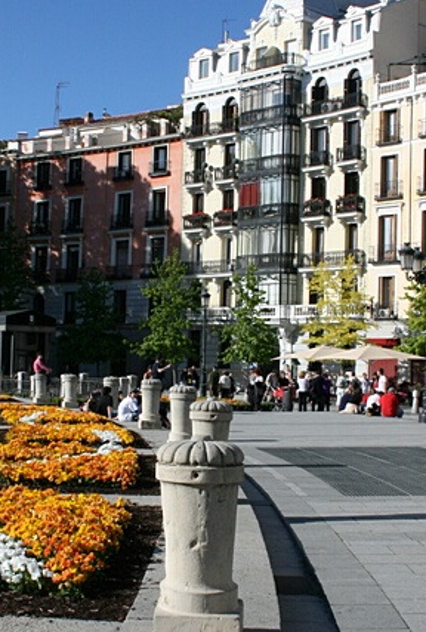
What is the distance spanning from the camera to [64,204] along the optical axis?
2647 inches

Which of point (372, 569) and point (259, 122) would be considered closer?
point (372, 569)

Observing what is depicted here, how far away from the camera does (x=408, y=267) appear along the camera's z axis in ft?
95.5

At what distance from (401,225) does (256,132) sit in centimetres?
1101

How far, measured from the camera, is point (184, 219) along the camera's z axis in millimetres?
60961

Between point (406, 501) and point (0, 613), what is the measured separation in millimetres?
7209

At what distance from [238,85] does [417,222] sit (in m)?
14.9

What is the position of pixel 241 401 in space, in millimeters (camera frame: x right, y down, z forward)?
(1011, 3008, 36468)

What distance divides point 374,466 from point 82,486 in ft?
20.0

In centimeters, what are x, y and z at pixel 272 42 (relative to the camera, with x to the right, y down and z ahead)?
(334, -1526, 5836)

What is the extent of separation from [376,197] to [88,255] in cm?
2154

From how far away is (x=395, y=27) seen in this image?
174ft

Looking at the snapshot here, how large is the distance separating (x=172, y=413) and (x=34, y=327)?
3319cm

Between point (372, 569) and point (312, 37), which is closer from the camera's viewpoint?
point (372, 569)

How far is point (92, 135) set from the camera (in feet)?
219

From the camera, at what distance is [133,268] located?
63.6 meters

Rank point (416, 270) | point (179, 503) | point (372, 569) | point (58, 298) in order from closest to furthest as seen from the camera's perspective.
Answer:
point (179, 503) < point (372, 569) < point (416, 270) < point (58, 298)

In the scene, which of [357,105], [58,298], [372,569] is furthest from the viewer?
[58,298]

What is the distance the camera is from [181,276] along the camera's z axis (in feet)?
188

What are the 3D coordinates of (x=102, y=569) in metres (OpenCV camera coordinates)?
(-0.73, 1.67, 6.83)

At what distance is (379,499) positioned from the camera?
1236 centimetres

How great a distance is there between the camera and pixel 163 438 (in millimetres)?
19067
